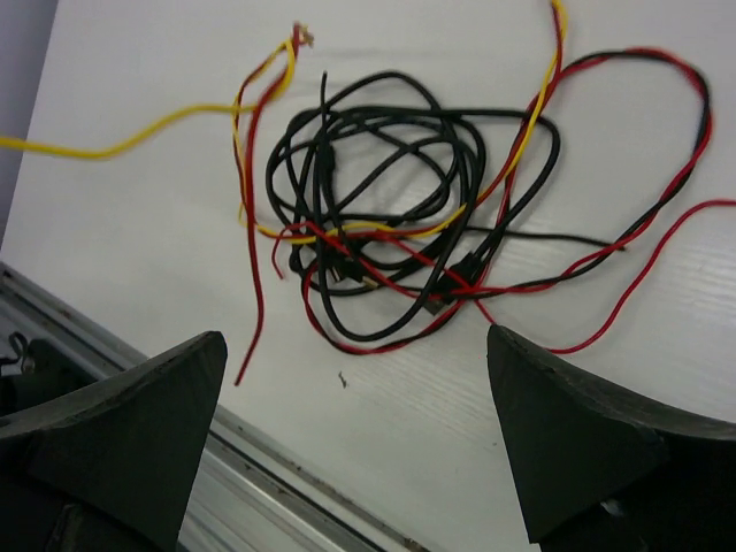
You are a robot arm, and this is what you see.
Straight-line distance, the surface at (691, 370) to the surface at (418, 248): 17 cm.
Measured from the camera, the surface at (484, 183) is 29 cm away.
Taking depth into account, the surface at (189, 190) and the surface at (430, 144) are 25 cm apart.
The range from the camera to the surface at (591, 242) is 26 cm.
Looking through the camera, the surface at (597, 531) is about 8 cm away.
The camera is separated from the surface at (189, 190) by 43 cm.
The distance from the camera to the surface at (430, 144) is 30 cm.
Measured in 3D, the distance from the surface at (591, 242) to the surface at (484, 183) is 7 cm.
